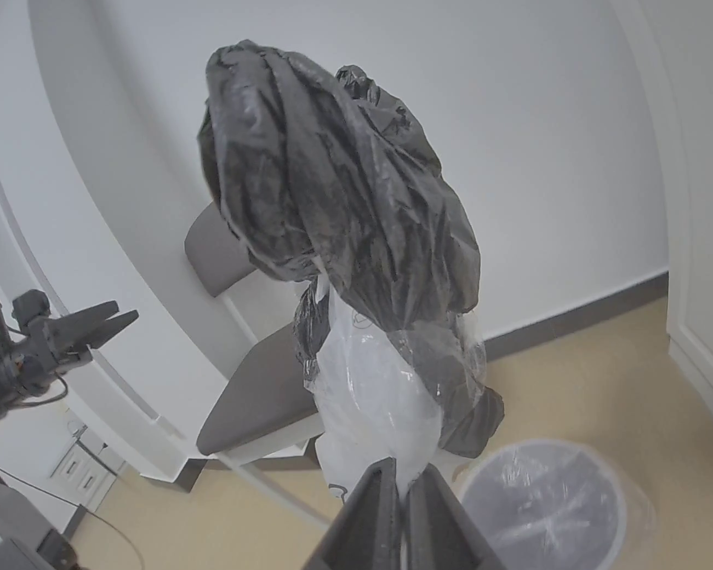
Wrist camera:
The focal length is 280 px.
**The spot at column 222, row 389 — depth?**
Around 72.1 cm

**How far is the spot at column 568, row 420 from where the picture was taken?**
Around 50.5 cm

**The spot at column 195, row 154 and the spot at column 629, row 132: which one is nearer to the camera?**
The spot at column 629, row 132

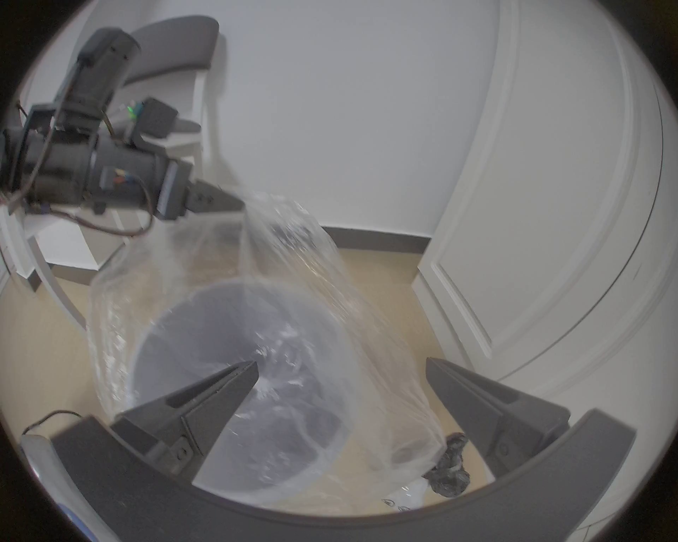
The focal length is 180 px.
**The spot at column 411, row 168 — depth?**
Around 55.6 cm

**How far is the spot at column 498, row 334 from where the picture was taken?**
Around 27.6 cm

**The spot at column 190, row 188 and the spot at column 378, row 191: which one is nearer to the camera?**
The spot at column 190, row 188

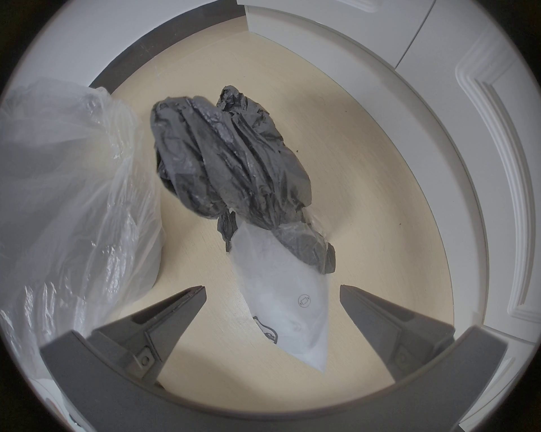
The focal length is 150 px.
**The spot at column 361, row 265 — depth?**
Around 15.2 cm

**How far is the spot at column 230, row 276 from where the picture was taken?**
Around 15.8 cm

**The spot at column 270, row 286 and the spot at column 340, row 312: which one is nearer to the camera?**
The spot at column 270, row 286

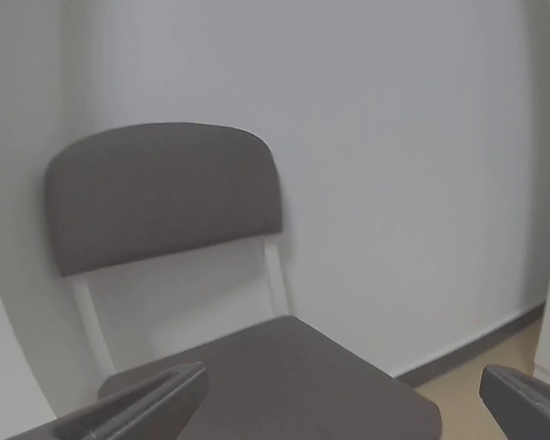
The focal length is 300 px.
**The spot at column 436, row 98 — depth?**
Around 64.9 cm

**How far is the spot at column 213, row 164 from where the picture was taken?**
Around 50.1 cm

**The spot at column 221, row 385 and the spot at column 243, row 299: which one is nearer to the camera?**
The spot at column 221, row 385

